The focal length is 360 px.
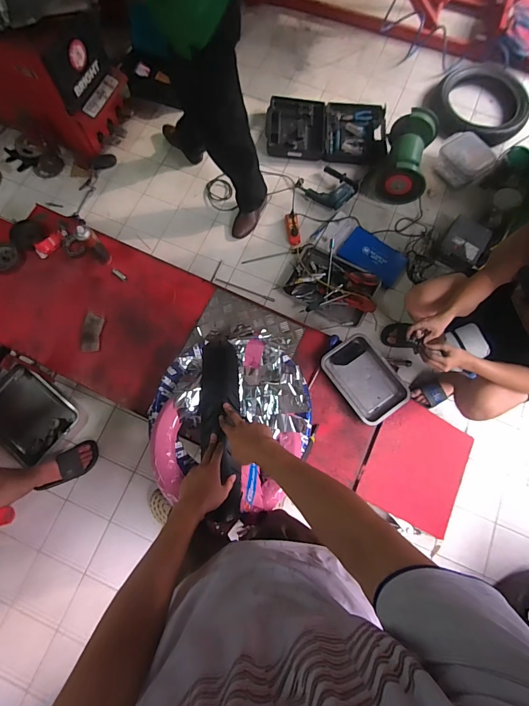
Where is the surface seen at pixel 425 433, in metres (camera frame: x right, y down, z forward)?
(0.601, 0.299, 1.381)

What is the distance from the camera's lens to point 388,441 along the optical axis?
132.1 cm

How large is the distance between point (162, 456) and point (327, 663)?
0.89 metres

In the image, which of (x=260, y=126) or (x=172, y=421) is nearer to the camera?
(x=172, y=421)

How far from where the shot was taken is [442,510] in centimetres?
137.4

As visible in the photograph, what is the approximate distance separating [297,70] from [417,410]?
1831mm

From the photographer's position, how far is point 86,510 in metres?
1.37

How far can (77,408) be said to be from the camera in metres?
1.46

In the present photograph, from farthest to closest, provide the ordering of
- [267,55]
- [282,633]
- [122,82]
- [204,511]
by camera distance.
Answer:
[267,55]
[122,82]
[204,511]
[282,633]

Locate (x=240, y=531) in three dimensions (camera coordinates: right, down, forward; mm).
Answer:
(-70, 519, 1065)

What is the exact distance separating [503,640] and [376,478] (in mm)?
1044

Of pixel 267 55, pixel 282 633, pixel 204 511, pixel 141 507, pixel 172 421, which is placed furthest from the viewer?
pixel 267 55

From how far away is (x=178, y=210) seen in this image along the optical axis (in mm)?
1707

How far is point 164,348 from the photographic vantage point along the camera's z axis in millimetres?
1366

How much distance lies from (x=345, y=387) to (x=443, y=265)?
0.74m

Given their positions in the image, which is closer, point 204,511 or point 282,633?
point 282,633

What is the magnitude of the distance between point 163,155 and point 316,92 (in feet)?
2.95

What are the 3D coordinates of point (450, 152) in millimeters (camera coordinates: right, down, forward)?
(826, -893, 1631)

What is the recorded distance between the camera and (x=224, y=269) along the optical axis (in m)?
1.66

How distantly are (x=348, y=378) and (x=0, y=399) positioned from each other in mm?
1395

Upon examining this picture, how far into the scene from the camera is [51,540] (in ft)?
4.35

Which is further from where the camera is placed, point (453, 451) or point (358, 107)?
point (358, 107)

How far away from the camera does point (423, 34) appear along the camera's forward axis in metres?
1.74
